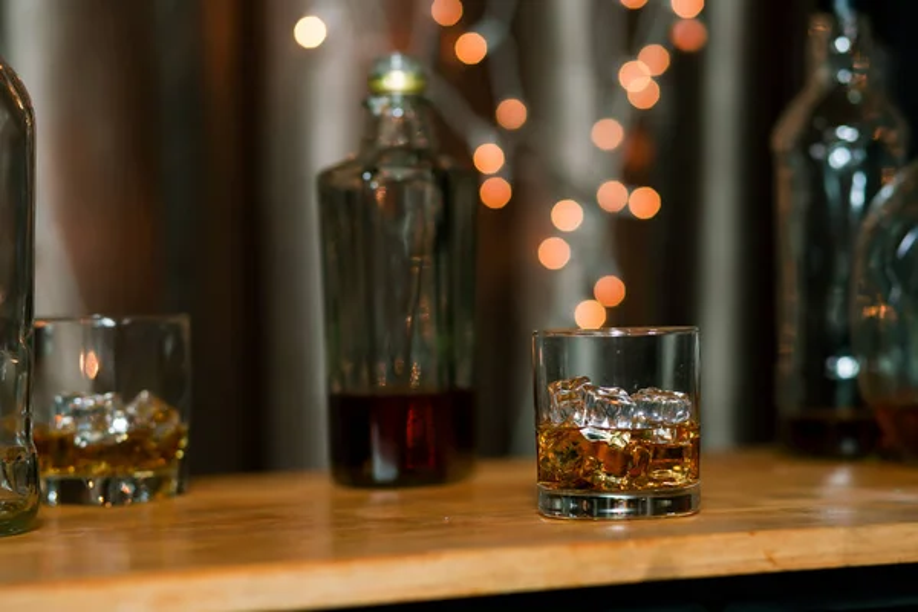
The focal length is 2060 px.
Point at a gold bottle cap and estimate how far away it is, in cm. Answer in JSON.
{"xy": [397, 75], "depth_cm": 117.6}
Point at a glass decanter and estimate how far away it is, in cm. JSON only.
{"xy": [398, 296], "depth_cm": 117.2}
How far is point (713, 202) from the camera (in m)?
1.444
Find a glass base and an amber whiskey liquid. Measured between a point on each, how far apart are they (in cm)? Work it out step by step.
Glass base: pixel (618, 504), depth: about 100.1 cm
Amber whiskey liquid: pixel (618, 458), depth: about 99.8 cm
Offset across the image: about 2.3 cm
Depth offset = 100.1 - 99.8 = 0.3 cm
Straight-line distance = sqrt(offset across the image^2 + depth offset^2) = sqrt(2.3^2 + 0.3^2) = 2.3 cm
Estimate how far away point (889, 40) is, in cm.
144.5
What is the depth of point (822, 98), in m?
1.306
